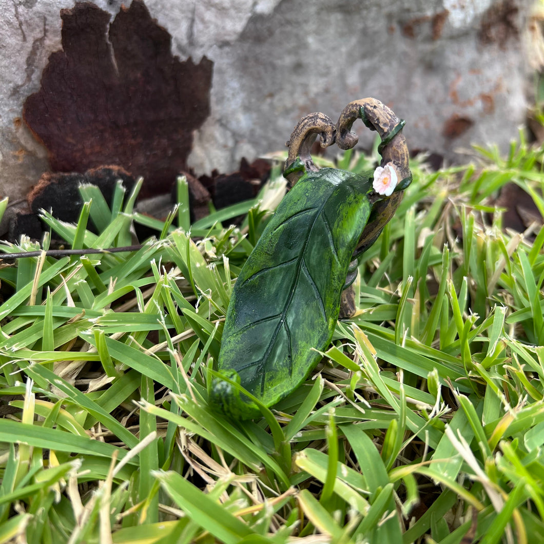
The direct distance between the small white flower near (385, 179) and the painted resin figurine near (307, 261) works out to 3.3 cm.
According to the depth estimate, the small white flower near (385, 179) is 18.5 cm from the camera.
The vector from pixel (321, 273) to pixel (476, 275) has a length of 8.0 cm.
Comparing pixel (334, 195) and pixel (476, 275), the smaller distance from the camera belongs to pixel (334, 195).
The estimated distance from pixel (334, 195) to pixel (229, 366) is 5.9 cm.
